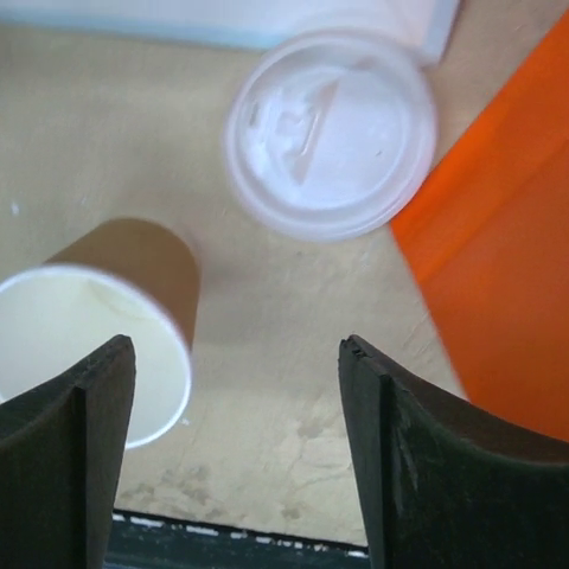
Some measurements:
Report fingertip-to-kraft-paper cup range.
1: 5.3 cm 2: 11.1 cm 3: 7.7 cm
2

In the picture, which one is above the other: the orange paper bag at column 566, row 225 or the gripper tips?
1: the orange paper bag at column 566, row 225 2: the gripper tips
1

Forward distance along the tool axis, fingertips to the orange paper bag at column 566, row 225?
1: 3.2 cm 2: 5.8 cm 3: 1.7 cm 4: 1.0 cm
1

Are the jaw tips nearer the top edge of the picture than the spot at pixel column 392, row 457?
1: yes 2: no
1

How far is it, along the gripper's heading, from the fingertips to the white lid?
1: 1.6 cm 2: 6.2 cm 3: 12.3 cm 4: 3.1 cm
3

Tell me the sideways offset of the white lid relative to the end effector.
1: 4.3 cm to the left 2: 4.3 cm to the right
2

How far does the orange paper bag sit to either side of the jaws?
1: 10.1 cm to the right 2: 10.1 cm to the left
1

